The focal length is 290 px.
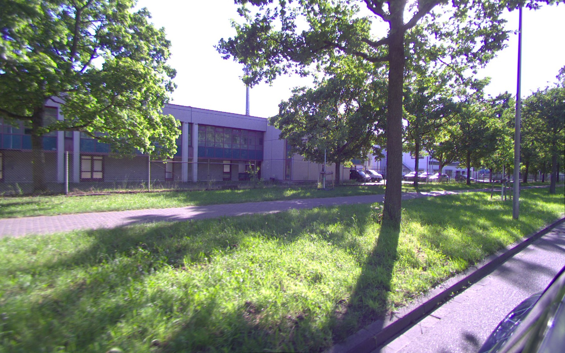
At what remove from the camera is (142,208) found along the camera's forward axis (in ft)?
28.5

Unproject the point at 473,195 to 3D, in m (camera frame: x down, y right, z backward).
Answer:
(1.16, 10.64, -15.94)

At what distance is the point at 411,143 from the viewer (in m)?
32.0

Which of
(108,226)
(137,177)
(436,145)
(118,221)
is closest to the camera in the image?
(108,226)

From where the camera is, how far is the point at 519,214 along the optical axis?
8.91 metres

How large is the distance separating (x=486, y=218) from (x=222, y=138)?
107 feet

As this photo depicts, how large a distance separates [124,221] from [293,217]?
400 cm

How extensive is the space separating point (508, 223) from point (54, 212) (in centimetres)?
1181

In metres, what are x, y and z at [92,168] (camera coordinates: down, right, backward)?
(-0.42, -18.41, -28.94)

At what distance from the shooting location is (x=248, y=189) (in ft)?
52.3

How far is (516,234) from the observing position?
6.72 m

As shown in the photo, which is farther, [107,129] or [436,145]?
[436,145]

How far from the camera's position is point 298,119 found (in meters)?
25.4

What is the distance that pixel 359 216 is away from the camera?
26.0 feet

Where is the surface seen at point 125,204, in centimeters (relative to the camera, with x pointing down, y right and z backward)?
(91, -464, -886)

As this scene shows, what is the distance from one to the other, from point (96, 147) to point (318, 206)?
83.1 ft

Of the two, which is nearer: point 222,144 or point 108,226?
point 108,226

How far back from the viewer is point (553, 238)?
23.2ft

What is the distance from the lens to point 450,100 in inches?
800

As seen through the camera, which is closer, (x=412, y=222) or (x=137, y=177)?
(x=412, y=222)

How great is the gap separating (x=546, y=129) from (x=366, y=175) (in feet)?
50.0

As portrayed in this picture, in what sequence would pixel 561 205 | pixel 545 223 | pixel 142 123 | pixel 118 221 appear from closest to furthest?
pixel 118 221 < pixel 545 223 < pixel 142 123 < pixel 561 205

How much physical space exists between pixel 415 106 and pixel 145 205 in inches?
757
